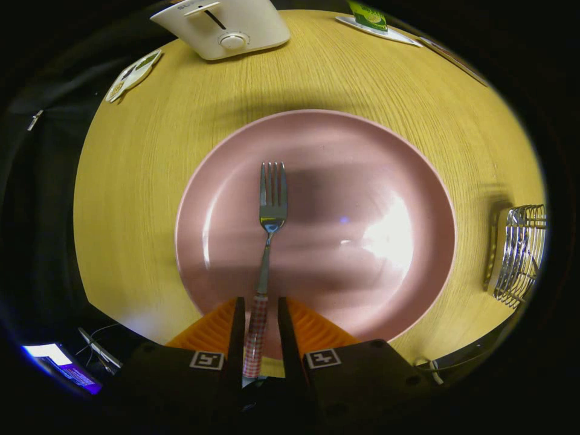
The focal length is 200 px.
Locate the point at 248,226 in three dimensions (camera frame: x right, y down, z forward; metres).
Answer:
(-0.032, 0.008, 0.152)

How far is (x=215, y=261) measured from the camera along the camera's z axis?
15.2cm

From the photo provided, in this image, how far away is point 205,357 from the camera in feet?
0.17

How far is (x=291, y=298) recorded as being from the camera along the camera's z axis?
0.479ft

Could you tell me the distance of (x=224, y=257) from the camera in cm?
15.3

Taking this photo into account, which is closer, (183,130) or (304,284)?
(304,284)

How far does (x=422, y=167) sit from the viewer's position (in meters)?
0.11

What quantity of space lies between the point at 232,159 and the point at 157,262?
0.494 ft

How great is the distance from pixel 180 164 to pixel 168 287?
5.99 inches

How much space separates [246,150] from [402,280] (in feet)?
0.55

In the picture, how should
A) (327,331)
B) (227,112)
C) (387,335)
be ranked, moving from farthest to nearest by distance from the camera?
(227,112) > (387,335) > (327,331)

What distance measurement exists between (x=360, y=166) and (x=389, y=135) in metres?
0.04

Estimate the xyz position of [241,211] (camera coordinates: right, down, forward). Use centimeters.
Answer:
(-3.8, -0.5, 15.2)

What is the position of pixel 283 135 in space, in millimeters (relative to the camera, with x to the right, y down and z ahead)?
(-3, -71, 137)

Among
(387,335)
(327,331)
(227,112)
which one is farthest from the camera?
(227,112)

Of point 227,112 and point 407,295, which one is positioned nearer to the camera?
point 407,295

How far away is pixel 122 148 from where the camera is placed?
0.642ft

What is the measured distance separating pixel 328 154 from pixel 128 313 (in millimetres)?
352

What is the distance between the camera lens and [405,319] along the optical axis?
114 mm

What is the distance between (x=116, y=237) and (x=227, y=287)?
0.621ft

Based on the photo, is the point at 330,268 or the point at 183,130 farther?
the point at 183,130

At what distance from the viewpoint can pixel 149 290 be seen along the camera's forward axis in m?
0.18

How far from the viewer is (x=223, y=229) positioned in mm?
153
